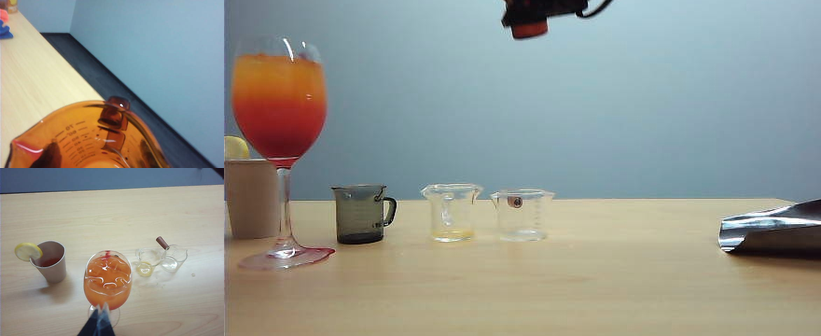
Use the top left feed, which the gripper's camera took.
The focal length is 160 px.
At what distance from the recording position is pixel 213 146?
55.41 inches

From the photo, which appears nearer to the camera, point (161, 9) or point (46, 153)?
point (46, 153)

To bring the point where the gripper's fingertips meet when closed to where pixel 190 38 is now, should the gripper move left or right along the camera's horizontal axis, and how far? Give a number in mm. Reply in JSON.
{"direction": "right", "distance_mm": 649}

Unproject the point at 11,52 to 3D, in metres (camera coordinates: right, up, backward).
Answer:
(-0.377, 0.117, -0.591)

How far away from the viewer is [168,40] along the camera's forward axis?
4.806 feet

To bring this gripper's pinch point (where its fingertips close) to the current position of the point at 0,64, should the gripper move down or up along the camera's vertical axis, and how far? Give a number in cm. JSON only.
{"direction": "up", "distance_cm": 9.9}

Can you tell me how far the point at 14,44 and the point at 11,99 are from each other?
299mm

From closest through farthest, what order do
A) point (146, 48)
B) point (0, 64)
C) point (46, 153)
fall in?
point (46, 153) → point (0, 64) → point (146, 48)

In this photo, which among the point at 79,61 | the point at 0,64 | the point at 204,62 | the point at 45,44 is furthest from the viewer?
the point at 79,61

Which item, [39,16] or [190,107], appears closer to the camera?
[190,107]

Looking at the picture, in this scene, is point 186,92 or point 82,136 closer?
point 82,136

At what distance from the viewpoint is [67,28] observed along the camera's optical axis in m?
2.466

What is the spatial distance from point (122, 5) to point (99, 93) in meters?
0.993

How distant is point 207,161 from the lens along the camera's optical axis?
58.40 inches

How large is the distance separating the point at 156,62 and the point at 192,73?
0.350m

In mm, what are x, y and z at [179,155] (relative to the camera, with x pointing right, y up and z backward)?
(620, -684, -1517)

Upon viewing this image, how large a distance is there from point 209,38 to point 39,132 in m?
1.456

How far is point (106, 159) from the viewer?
0.112 metres

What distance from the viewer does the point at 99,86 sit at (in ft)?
6.108

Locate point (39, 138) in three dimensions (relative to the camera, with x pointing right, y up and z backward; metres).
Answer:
(-0.034, -0.025, -0.074)

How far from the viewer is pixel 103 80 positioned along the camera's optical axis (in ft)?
6.534

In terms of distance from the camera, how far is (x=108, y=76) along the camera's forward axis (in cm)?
209.6

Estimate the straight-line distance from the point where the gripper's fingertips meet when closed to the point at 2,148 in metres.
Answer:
0.345

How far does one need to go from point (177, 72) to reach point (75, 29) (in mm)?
1645

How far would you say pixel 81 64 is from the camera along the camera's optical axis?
6.801ft

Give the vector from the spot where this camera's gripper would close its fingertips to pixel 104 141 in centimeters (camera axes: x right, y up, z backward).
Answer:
(0.3, 0.2, -0.2)

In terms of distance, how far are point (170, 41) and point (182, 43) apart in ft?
0.362
